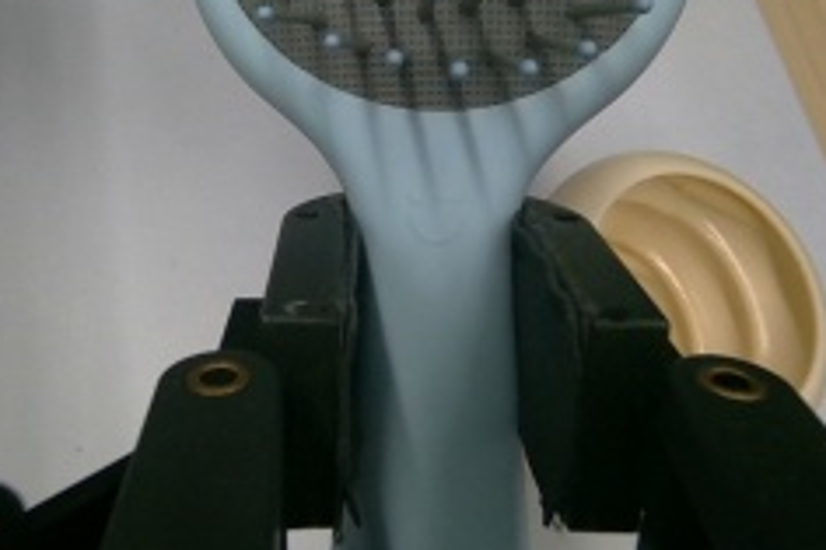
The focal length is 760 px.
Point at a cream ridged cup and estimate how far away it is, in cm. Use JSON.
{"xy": [701, 239], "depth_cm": 26.9}
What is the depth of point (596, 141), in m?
0.360
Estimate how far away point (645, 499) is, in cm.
7.0
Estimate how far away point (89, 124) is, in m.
0.304
